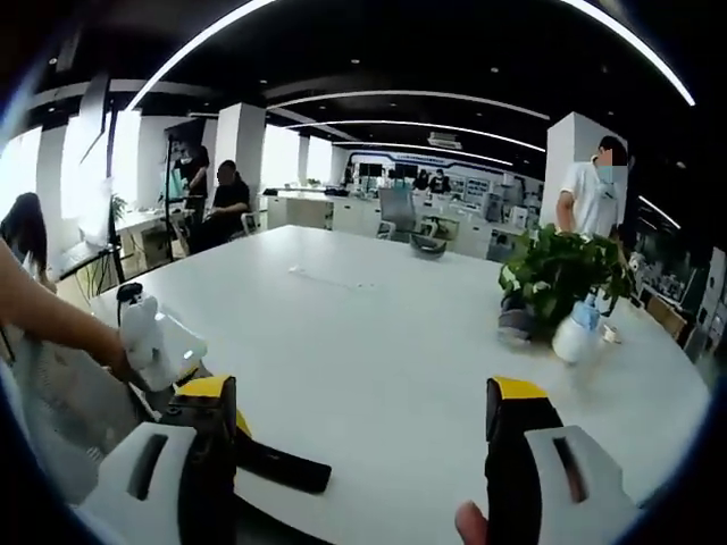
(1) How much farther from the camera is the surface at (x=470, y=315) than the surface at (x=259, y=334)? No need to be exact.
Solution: 15 cm
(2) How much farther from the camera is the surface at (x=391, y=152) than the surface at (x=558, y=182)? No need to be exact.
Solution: 373 cm
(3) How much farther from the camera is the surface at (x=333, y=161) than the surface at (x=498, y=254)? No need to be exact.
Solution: 295 cm
